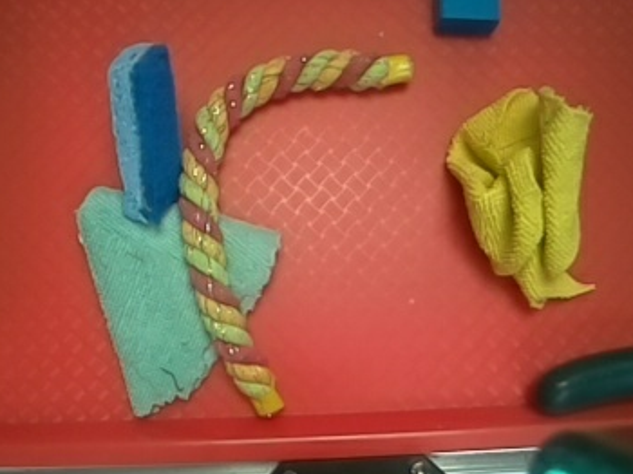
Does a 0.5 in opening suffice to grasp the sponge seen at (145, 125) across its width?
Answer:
nope
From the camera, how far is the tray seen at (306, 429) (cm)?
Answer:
27.2 cm
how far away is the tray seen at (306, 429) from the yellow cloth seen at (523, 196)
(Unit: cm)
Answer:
13.8 cm
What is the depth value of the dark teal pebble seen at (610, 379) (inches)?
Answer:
10.7 in
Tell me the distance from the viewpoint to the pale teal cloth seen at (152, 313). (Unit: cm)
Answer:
27.5 cm
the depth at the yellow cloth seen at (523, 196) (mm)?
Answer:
243 mm
